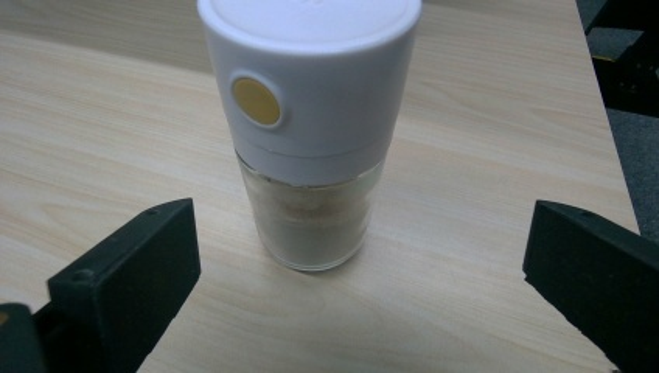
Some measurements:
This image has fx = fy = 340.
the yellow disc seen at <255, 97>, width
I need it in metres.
0.017 m.
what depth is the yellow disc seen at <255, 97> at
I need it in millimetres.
103 mm.
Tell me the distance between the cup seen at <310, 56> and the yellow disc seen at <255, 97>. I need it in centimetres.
2.3 cm.
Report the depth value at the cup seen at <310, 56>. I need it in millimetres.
91 mm.
